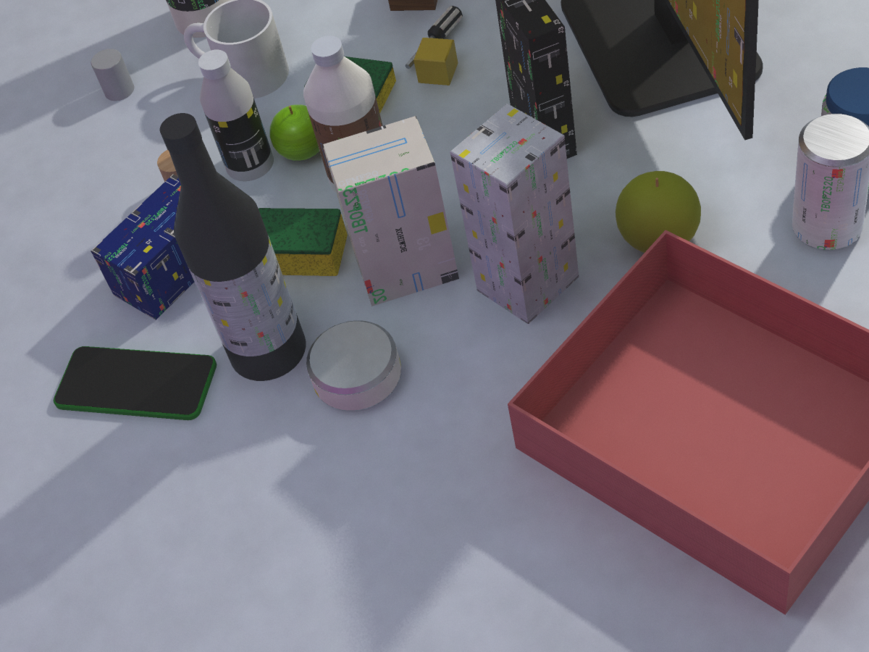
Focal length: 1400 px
**Question:** teleop here, will the box at (517, 211) fit between the pads at 0.2 m open? Write 1 for yes and 0 for no.
**Answer:** 1

**Question:** teleop here, will the cube at (436, 61) fit between the pads at 0.092 m open? Write 1 for yes and 0 for no.
**Answer:** 1

**Question:** Work out how far the cube at (436, 61) is from the camera's viewpoint. Measure in m. No need to be exact.
**Answer:** 1.5

**Question:** How far from the box at (517, 211) is the mug at (248, 54) (m)? No need to be exact.
**Answer:** 0.5

